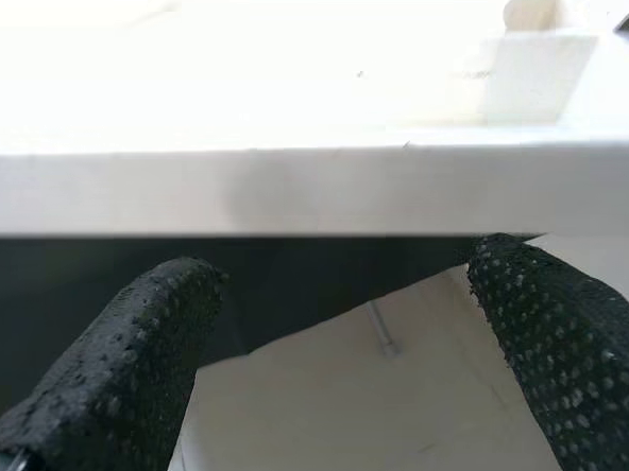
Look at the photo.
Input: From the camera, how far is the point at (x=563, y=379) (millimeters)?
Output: 69
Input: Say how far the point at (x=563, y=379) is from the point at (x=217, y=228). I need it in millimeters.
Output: 93
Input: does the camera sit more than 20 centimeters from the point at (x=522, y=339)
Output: Nope.
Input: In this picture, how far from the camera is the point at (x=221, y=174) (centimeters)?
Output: 11.0
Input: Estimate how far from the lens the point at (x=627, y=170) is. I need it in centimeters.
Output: 10.1
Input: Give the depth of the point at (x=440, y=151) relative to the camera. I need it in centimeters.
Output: 9.7
